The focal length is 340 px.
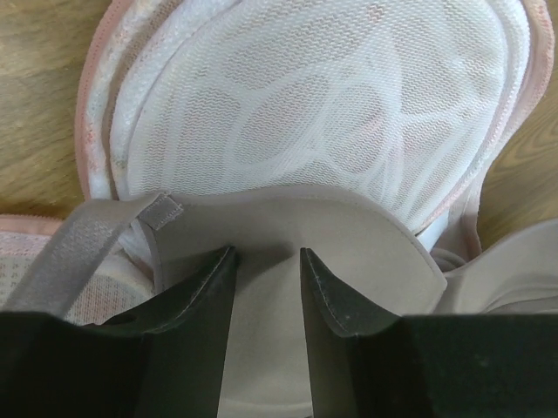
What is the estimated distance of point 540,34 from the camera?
12.4 centimetres

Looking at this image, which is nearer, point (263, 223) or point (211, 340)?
point (211, 340)

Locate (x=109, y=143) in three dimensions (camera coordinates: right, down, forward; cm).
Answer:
(-5.4, -2.2, 10.6)

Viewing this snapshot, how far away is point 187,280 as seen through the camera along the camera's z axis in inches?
4.09

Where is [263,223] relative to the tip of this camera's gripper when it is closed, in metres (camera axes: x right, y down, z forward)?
(-0.001, -0.014, -0.006)

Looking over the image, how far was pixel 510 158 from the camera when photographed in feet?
0.766

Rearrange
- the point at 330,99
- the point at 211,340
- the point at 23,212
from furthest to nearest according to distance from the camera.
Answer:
the point at 330,99, the point at 23,212, the point at 211,340

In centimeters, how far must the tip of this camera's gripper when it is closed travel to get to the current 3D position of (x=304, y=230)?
2.0

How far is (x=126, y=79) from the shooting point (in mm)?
101

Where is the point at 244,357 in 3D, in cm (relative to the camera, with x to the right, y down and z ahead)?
(-1.6, 6.3, 14.8)

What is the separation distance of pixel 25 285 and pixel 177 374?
76 mm

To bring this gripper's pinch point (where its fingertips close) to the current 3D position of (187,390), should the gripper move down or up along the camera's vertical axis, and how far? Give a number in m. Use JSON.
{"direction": "down", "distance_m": 0.018}

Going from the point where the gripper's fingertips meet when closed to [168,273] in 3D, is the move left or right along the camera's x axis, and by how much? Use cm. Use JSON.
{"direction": "left", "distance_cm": 3.5}

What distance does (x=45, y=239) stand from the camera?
113mm

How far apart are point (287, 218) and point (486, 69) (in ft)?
0.334

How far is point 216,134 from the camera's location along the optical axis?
12.4cm

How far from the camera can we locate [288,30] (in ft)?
0.383

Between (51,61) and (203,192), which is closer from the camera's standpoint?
(51,61)

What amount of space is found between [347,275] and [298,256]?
27 millimetres

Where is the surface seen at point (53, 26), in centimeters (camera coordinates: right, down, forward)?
(-6.6, -5.5, 9.8)

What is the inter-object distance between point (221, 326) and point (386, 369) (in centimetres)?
8.0

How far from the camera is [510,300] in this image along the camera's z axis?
0.207 meters

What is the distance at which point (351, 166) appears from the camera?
15.6 centimetres

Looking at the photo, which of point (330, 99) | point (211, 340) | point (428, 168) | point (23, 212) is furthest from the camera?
point (428, 168)

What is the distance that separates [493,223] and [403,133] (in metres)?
0.151

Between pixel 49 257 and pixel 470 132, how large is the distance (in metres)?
0.179

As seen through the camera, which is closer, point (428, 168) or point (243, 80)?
point (243, 80)
